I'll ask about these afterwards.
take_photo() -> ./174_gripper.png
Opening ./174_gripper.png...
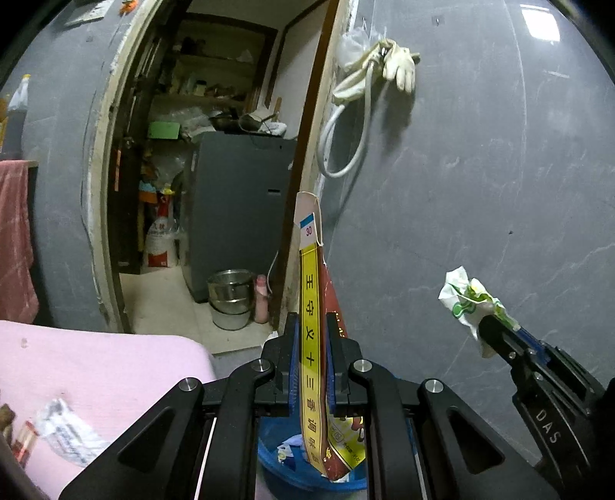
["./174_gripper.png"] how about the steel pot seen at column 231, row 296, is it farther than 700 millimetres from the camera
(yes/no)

yes

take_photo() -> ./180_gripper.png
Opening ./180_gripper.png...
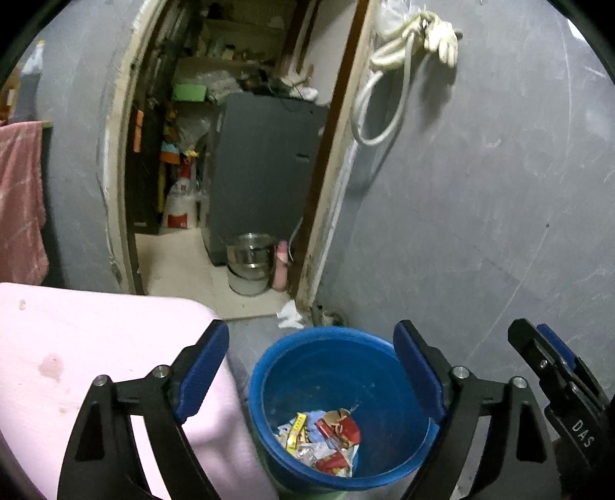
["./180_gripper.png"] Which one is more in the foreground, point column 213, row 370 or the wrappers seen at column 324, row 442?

Point column 213, row 370, it seems.

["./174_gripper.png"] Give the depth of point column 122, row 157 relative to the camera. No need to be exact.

940 millimetres.

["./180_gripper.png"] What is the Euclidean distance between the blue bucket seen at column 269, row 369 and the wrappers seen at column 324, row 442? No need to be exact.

About 251 millimetres apart.

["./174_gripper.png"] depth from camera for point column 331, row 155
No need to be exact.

About 766 millimetres from the camera.

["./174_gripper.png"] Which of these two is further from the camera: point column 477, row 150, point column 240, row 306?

Point column 240, row 306 is deeper.

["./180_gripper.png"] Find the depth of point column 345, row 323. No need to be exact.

It's roughly 932 millimetres from the lens.

